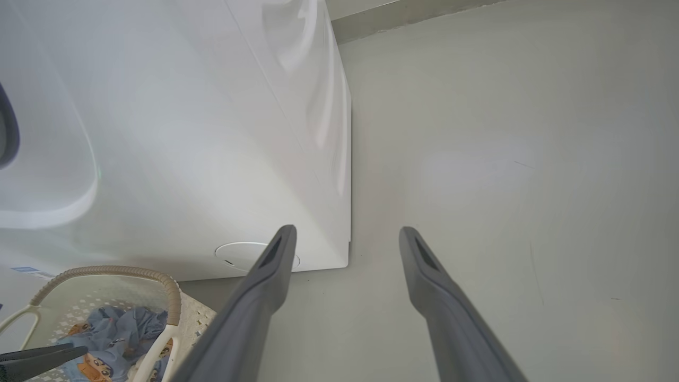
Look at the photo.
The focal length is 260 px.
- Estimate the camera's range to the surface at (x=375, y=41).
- Roughly 75.9 centimeters.
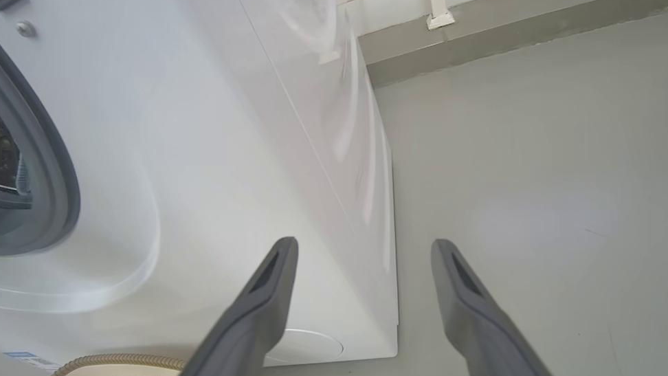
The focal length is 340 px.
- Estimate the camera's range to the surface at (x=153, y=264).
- Roughly 28.4 centimeters.
